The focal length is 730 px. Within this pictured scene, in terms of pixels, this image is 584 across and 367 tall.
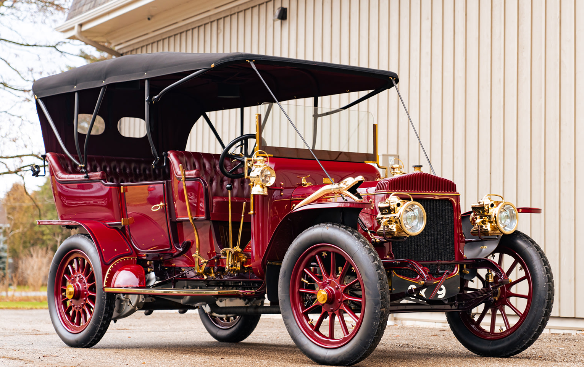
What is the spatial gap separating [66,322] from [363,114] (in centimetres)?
314

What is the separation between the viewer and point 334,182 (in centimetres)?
574

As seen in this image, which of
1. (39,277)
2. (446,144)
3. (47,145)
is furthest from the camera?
(39,277)

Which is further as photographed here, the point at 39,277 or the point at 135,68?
the point at 39,277

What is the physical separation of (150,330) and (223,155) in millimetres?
3139

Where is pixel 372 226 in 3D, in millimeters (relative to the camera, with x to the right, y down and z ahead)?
(545, 288, 4933)

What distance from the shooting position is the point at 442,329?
814 centimetres

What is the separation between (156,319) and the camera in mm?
10042

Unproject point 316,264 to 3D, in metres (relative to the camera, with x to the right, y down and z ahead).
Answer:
(0.17, 0.55, 4.97)

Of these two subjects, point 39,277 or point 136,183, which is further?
point 39,277

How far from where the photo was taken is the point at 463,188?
826 centimetres

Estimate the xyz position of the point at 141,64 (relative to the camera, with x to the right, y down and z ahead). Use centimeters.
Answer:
(-124, -98, 604)

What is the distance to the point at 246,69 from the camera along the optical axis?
6180 millimetres

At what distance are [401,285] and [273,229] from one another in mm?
1052

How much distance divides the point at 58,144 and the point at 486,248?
4216 mm

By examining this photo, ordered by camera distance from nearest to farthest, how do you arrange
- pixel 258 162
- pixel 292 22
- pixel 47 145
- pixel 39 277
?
pixel 258 162, pixel 47 145, pixel 292 22, pixel 39 277

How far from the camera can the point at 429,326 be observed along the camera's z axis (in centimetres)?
854

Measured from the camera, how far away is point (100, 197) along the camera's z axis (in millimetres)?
6421

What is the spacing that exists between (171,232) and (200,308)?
1208 millimetres

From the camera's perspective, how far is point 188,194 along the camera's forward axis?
19.0 feet

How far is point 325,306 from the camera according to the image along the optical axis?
183 inches

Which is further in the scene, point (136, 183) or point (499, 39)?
point (499, 39)

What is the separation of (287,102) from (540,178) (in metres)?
2.78
